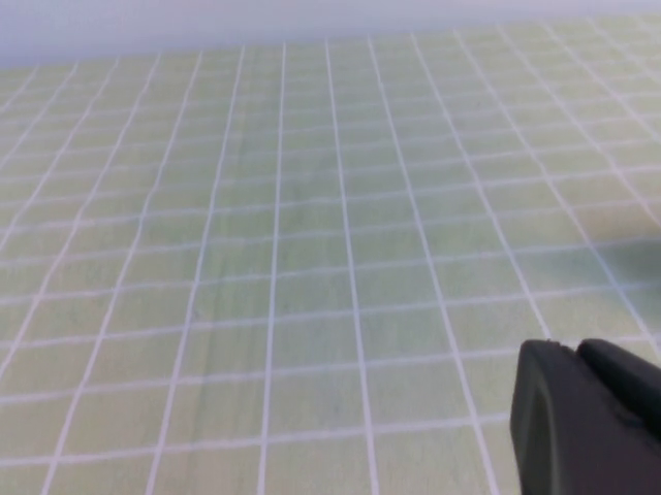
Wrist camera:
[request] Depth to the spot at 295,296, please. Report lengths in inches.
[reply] around 14.5 in
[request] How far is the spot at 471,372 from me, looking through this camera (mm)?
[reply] around 309 mm
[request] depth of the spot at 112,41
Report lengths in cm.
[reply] around 73.6 cm
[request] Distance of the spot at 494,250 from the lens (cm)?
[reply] around 38.6 cm
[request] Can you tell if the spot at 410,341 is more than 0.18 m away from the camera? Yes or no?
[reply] yes
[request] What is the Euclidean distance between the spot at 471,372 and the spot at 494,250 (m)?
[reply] around 0.104 m
